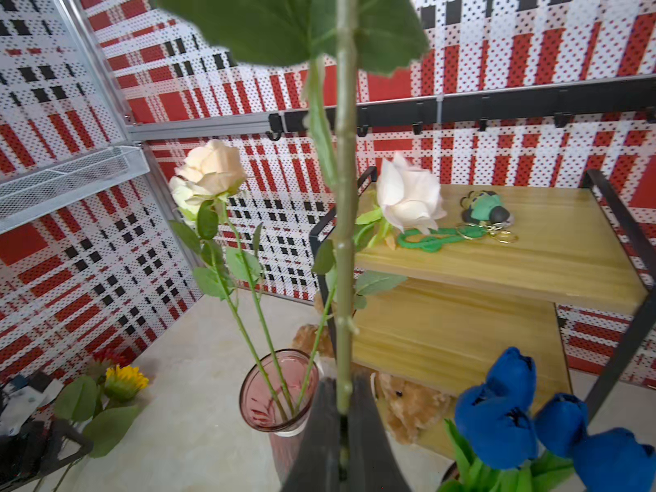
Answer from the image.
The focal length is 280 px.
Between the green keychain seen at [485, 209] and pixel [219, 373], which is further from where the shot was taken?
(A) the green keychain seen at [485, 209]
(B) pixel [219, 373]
(B)

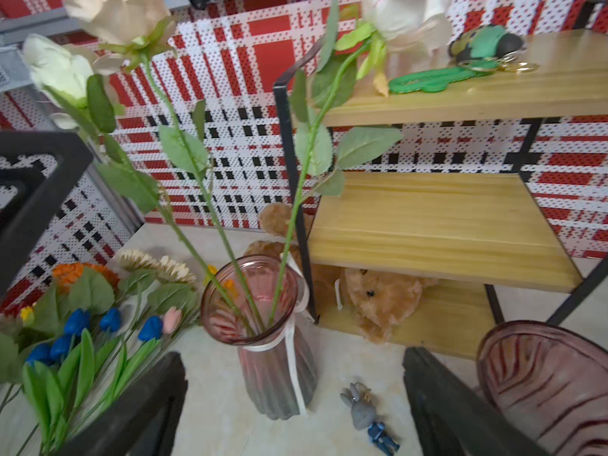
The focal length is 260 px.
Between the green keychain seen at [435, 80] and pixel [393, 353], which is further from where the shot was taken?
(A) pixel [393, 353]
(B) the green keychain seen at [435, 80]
(A)

